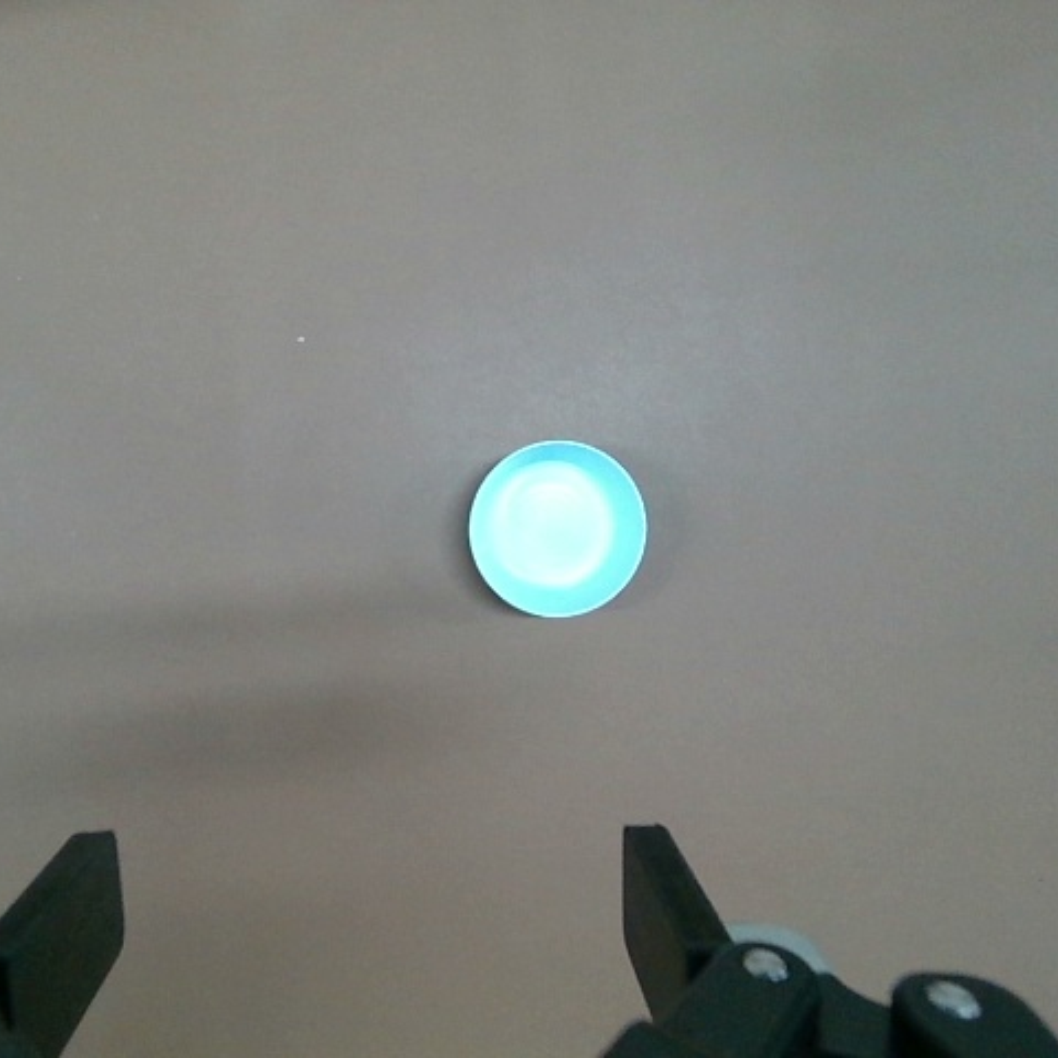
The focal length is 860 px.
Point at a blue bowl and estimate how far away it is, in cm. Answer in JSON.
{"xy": [558, 527], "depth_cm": 61.7}
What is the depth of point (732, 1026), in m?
0.09
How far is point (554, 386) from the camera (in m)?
0.62
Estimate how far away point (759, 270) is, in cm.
60.5
